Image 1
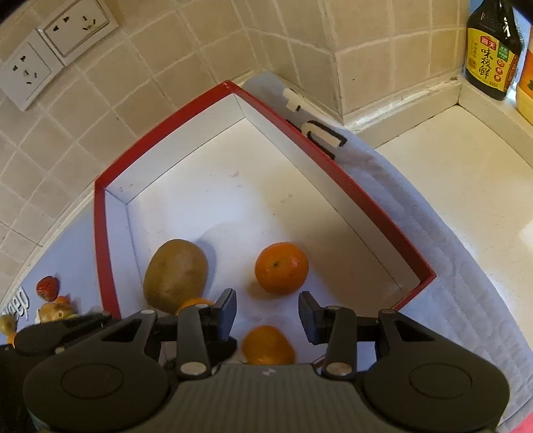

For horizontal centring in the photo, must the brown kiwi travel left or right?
right
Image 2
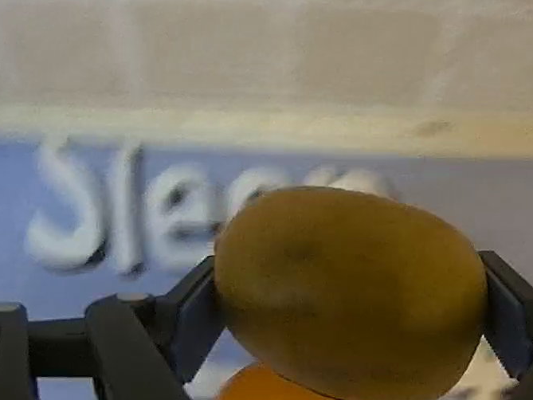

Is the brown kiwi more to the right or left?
right
